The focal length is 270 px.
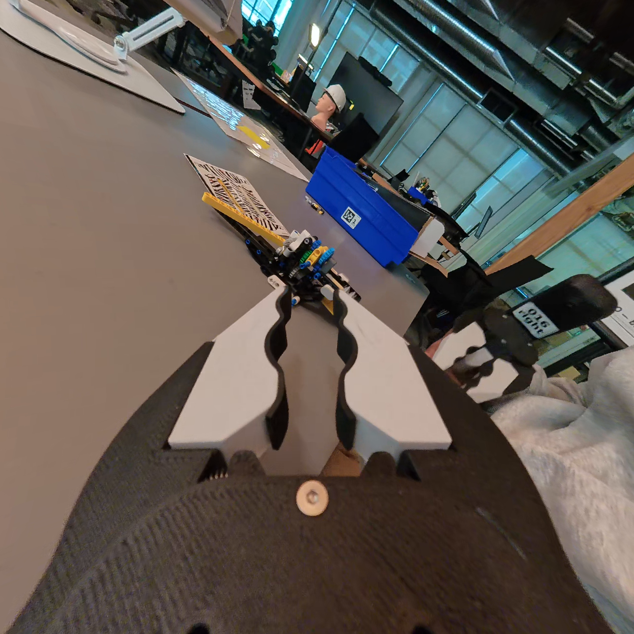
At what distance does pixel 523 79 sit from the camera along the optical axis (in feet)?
12.73

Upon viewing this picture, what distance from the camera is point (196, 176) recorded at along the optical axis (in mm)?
339

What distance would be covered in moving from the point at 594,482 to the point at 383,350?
0.753ft

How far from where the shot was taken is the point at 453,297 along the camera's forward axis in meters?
2.09

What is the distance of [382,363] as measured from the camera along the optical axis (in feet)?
0.28

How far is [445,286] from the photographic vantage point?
213.5cm

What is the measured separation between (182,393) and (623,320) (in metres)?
0.90

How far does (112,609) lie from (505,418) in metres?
0.35

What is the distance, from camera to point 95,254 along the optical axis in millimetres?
176

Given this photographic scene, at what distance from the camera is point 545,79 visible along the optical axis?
3.78m

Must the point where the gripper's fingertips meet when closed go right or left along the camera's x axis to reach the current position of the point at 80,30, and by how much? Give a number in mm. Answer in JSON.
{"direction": "left", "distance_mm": 361}

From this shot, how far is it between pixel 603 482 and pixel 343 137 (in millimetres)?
2701

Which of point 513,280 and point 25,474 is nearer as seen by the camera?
point 25,474

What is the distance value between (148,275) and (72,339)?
0.07 meters

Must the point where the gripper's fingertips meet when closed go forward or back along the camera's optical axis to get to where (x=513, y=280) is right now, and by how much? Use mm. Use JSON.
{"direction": "forward", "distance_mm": 1820}

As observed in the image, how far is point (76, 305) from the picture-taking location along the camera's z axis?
0.15m

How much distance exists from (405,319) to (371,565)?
0.46 m

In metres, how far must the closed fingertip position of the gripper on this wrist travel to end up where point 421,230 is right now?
0.52

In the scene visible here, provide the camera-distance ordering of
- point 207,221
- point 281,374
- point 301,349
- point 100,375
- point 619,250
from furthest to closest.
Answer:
point 619,250, point 207,221, point 301,349, point 100,375, point 281,374

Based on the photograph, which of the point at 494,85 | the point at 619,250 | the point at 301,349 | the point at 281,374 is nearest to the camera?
the point at 281,374

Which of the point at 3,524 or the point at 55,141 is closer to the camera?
the point at 3,524

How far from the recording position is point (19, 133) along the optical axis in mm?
204

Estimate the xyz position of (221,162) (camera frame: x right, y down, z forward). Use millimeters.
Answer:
(-152, -245, 424)

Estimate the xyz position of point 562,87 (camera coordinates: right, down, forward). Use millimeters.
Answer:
(3171, -2966, 3440)

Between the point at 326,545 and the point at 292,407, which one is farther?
the point at 292,407

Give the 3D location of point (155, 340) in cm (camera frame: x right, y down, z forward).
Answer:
(-9.8, 1.4, 16.1)

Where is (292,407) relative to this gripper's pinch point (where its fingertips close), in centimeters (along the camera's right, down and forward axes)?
(-1.8, 8.0, 3.9)
